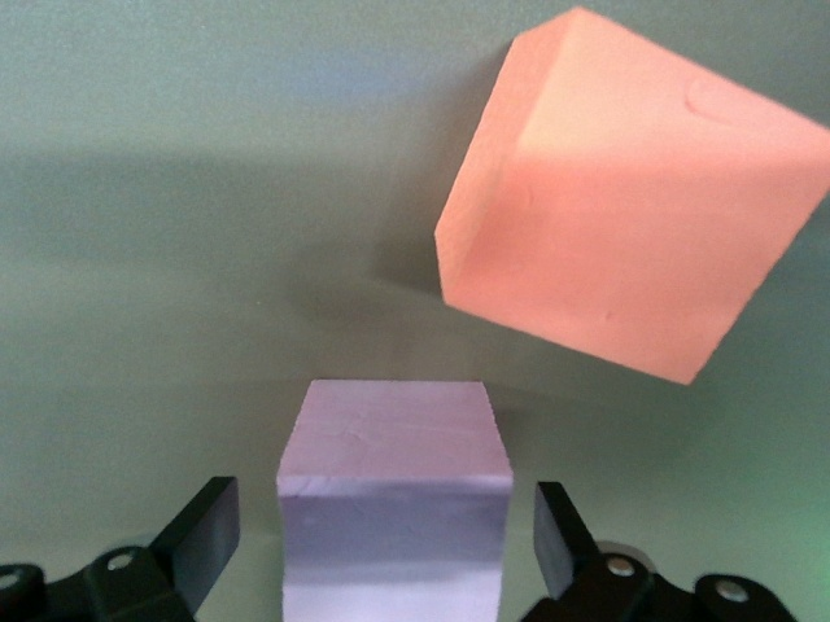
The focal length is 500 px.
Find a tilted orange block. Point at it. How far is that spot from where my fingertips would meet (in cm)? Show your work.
Where the fingertips would meet: at (387, 506), depth ≈ 16.4 cm
Tilted orange block: at (621, 193), depth ≈ 9.7 cm
Ahead = object depth - fingertip depth = 9.7 - 16.4 = -6.7 cm
Right of the fingertips ≈ 4.9 cm
Down from the fingertips ≈ -8.6 cm
Distance = √(ahead² + right² + down²) = √((-6.7)² + 4.9² + (-8.6)²) = 12.0 cm
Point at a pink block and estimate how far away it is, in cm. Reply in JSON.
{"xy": [391, 487], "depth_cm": 12.5}
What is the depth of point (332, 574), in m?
0.13
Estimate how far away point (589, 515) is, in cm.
20.9
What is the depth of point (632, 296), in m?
0.10
